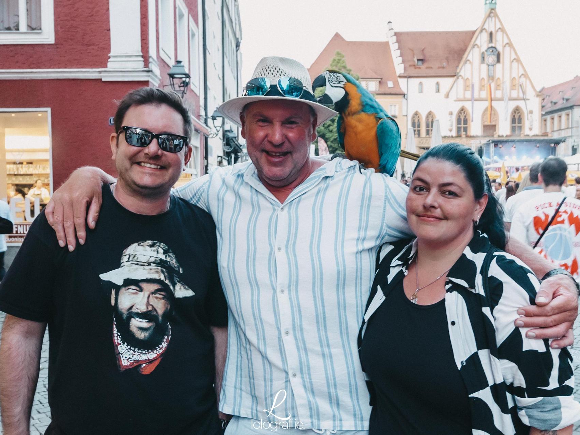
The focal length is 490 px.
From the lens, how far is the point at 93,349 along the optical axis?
166 centimetres

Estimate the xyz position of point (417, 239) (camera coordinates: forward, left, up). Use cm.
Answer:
(187, -48, -8)

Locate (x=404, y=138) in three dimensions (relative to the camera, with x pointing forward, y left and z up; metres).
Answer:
(48.02, -11.23, 7.75)

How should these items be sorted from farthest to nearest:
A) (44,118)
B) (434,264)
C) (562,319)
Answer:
1. (44,118)
2. (434,264)
3. (562,319)

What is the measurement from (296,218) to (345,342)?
506mm

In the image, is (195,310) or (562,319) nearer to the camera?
(562,319)

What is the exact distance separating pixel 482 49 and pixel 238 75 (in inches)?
1207

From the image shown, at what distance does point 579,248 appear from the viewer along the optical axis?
4.49m

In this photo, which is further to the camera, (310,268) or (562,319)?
(310,268)

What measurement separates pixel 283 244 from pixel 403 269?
458 mm

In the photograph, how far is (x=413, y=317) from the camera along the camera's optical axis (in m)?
1.68

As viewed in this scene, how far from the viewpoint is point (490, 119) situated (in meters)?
45.3

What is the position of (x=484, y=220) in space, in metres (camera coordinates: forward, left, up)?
(1.79, -0.71, -0.01)

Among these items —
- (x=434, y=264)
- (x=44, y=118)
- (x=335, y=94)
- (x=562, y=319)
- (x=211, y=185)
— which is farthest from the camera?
(x=44, y=118)

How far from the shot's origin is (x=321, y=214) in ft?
6.27

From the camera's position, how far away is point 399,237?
6.50ft

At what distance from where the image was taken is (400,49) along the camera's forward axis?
168 ft

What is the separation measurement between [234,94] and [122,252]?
81.8 ft

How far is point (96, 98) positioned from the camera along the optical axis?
27.9ft

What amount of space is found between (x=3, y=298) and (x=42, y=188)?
311 inches

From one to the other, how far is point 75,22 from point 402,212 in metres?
8.36

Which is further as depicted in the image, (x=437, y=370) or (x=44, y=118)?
(x=44, y=118)

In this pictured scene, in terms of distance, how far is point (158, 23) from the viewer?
9048 millimetres
